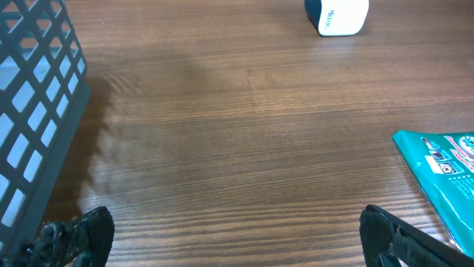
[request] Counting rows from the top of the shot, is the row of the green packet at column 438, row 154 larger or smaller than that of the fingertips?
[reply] smaller
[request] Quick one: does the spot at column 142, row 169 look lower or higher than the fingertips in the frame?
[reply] higher
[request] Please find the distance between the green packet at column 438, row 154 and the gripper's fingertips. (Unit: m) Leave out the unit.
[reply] 0.281
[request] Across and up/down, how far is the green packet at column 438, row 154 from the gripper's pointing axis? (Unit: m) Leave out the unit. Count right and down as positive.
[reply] [0.224, 0.065]
